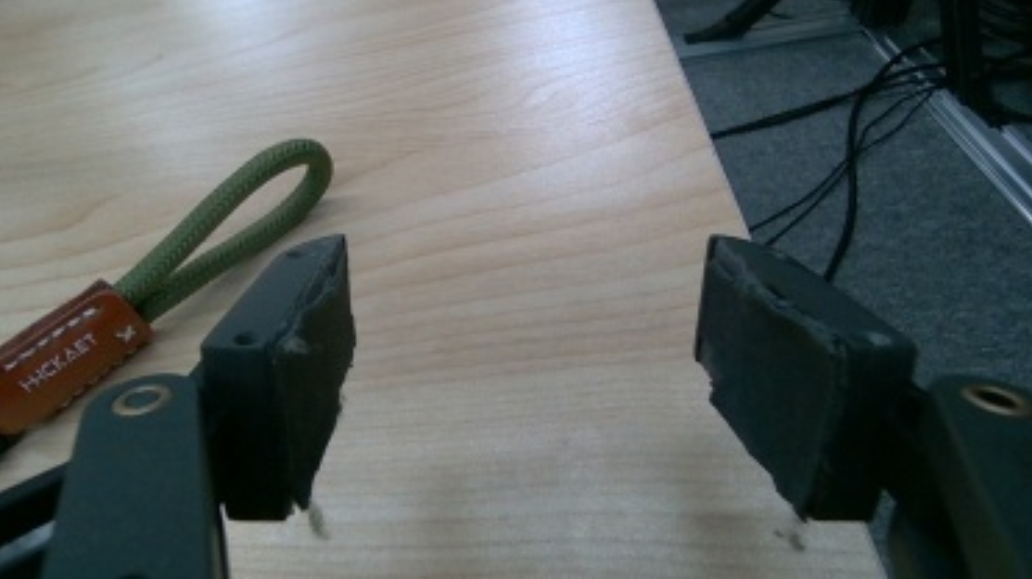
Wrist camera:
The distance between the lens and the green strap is 15.6 centimetres.
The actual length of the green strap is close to 6.4 centimetres.
